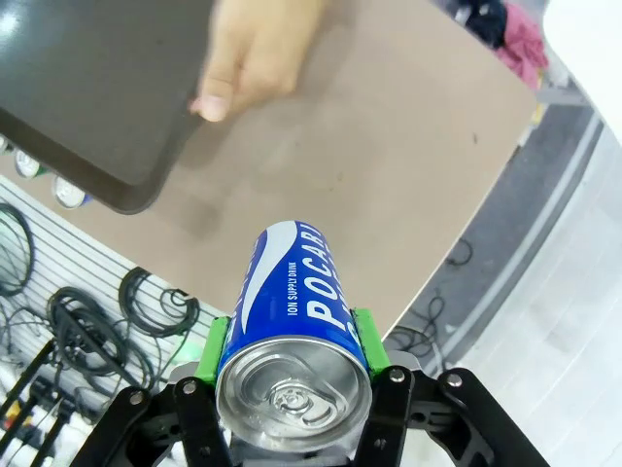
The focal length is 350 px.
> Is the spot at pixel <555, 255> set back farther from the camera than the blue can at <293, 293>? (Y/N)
Y
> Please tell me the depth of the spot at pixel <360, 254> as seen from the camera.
About 55.5 centimeters
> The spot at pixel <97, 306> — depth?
About 69.9 centimeters
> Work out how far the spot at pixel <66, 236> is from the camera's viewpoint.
About 65.0 centimeters
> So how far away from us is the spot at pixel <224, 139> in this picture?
About 48.3 centimeters
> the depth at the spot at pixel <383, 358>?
About 11.1 centimeters
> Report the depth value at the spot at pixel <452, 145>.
About 51.1 centimeters
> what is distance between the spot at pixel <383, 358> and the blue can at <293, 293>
About 3.9 centimeters
